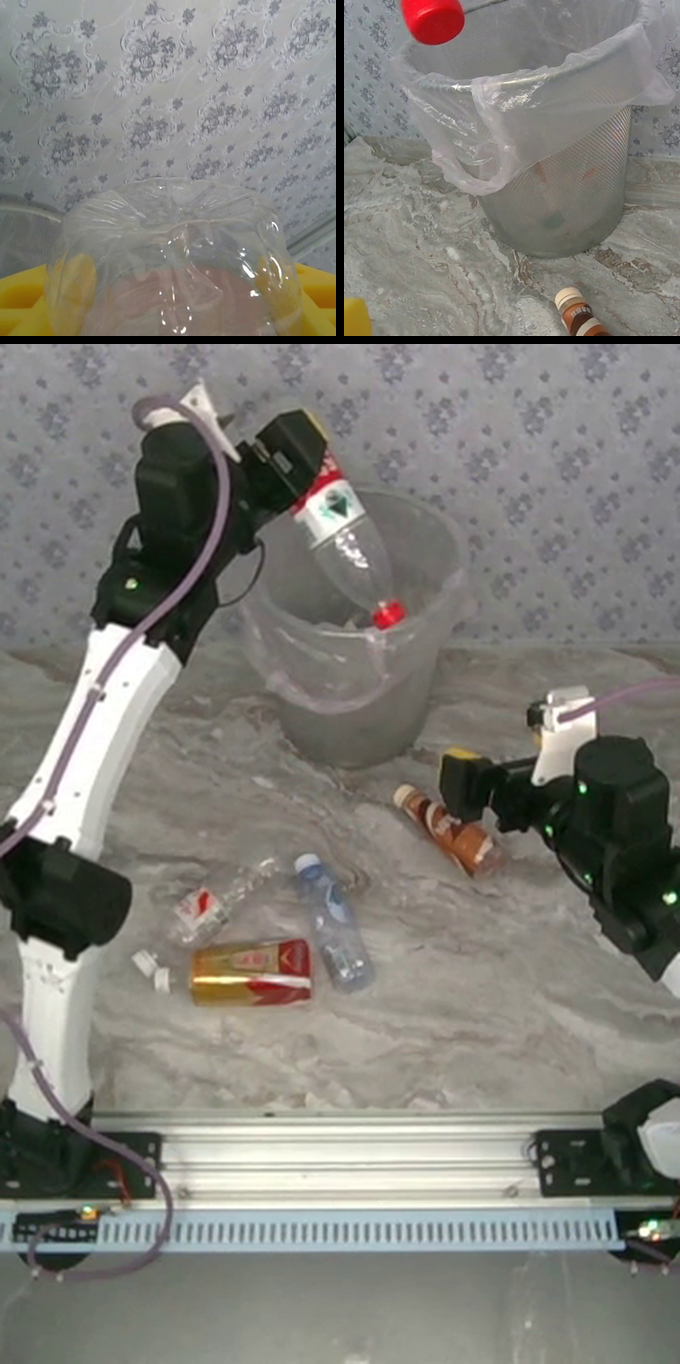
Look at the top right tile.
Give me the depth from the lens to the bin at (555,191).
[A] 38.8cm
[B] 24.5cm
[A] 38.8cm
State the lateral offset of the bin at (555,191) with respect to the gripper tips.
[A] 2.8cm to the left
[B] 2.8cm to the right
[B] 2.8cm to the right
